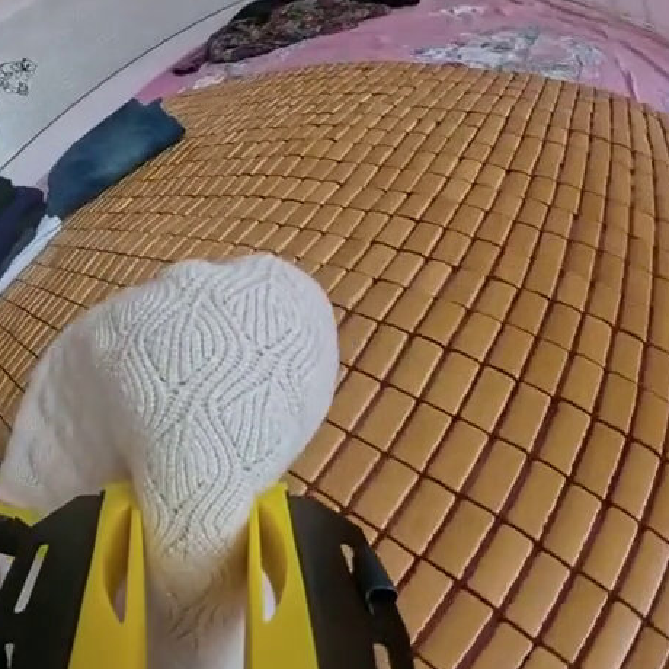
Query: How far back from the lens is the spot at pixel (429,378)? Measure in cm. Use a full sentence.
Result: The distance between the lens and the spot at pixel (429,378) is 27.2 cm.
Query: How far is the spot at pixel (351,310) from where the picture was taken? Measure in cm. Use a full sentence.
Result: The camera is separated from the spot at pixel (351,310) by 32.3 cm.
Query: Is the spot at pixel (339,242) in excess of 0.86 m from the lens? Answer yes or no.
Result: no
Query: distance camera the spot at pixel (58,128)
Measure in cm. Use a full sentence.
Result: The distance from the camera to the spot at pixel (58,128) is 88.4 cm.
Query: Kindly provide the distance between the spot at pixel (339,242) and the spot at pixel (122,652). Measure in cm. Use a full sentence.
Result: distance from the spot at pixel (339,242) to the spot at pixel (122,652) is roughly 35.8 cm
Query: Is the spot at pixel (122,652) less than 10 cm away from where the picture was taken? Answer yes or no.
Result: yes
